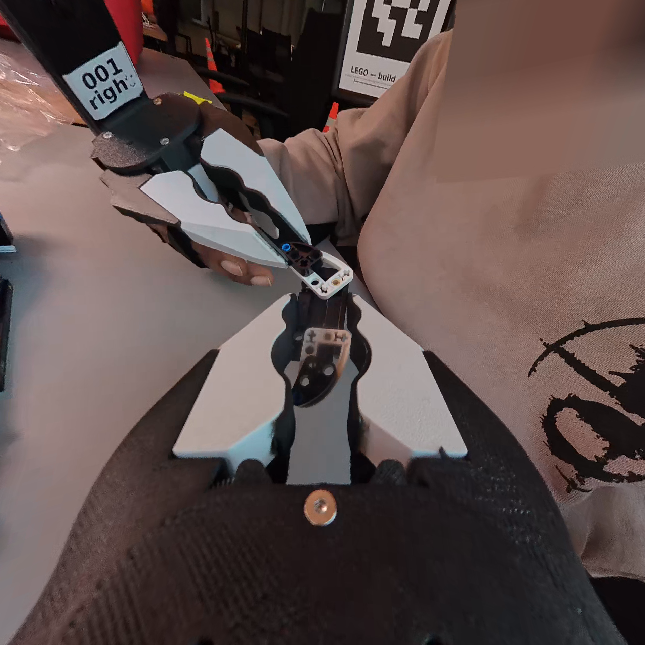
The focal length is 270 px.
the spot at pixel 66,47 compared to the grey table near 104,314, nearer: The spot at pixel 66,47
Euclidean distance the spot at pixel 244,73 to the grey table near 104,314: 4864 mm
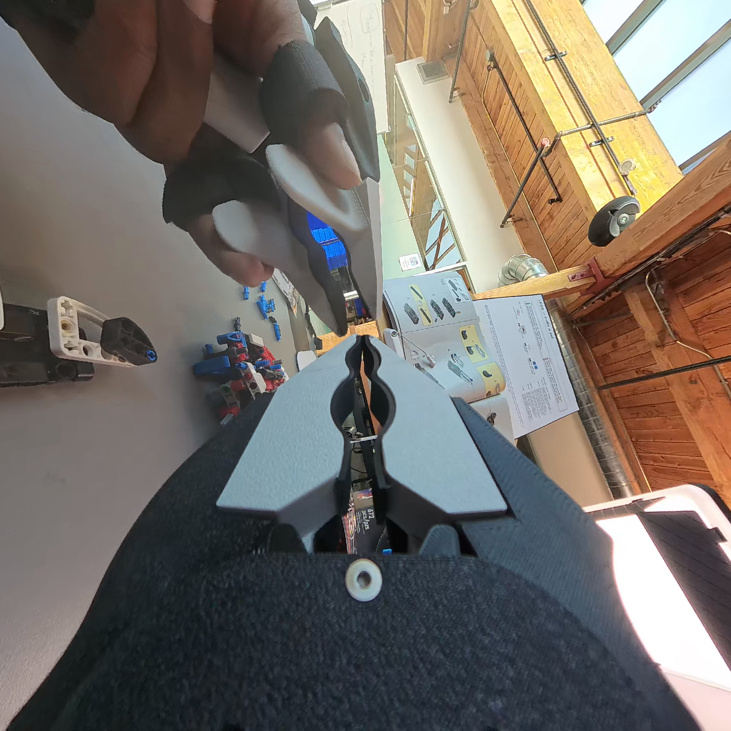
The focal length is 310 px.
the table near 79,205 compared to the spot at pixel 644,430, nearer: The table near 79,205
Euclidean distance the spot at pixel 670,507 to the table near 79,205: 617 mm
